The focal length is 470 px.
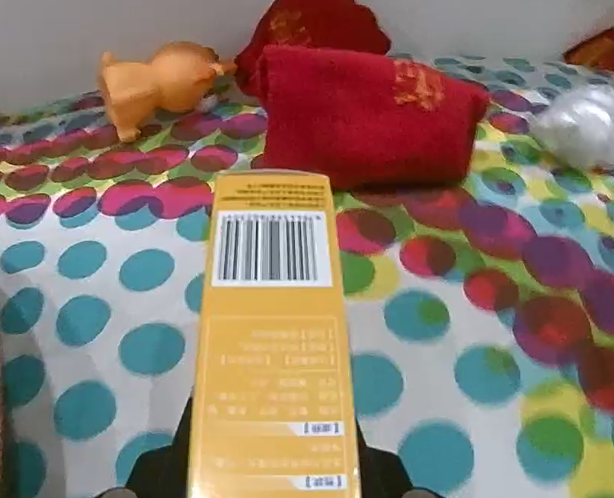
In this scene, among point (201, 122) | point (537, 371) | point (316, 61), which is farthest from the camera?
point (201, 122)

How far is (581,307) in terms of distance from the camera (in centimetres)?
16.6

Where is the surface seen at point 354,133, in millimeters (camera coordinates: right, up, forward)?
(22, 52, 203)

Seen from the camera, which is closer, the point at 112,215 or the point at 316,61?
the point at 316,61

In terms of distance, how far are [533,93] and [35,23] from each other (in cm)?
37.3

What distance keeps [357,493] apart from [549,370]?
0.353 ft

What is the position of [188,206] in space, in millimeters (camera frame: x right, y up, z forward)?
(-56, 21, 218)

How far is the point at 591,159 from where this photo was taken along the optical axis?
21.4 centimetres

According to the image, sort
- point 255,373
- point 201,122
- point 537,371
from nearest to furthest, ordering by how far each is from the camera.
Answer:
1. point 255,373
2. point 537,371
3. point 201,122

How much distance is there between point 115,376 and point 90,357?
0.59 inches

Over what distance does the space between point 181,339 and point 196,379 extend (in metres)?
0.083

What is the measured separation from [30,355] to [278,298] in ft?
0.414

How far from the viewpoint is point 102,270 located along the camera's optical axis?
0.191m

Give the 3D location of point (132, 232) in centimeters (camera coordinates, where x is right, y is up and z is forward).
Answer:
(-8.1, 0.8, 20.8)

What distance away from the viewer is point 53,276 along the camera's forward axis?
0.622 ft

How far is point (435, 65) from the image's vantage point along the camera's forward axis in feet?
1.069

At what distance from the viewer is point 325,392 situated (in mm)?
85

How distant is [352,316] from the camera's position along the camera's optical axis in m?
0.169

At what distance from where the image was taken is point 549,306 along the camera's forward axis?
16.8 centimetres

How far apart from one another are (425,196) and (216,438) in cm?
16.8

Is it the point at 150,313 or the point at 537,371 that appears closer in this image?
the point at 537,371

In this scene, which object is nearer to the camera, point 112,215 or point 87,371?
point 87,371

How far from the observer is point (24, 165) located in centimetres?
26.0
